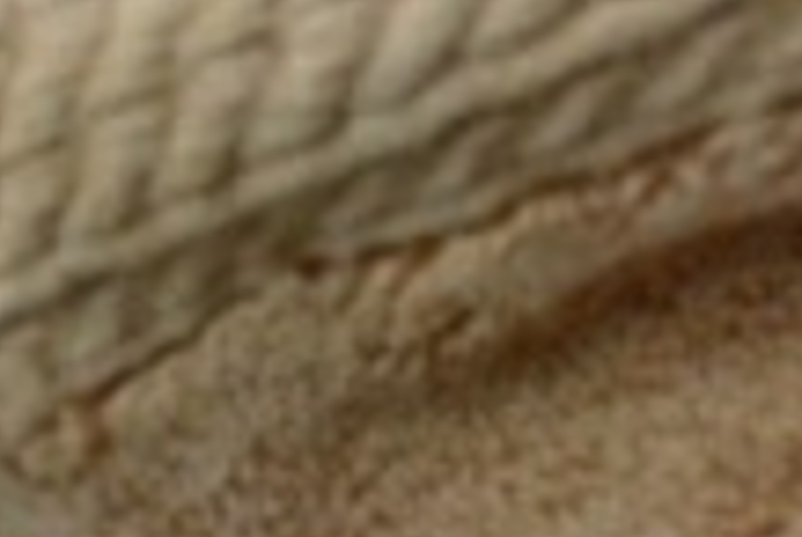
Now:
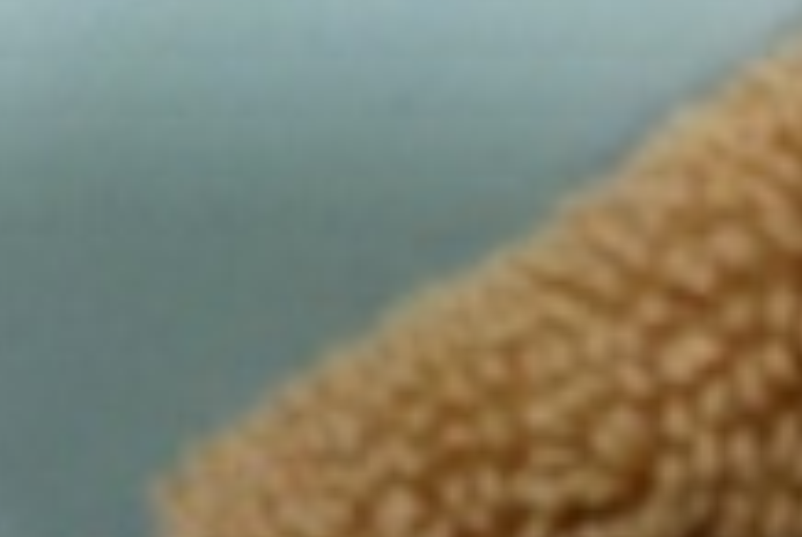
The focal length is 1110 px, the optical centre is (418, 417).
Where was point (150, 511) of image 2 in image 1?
out of view
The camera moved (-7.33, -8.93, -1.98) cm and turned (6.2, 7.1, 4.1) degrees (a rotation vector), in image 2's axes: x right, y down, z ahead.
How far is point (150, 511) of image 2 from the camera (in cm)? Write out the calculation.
In image 1: out of view, so can't triangulate
Estimated depth ≈ 6.0 cm
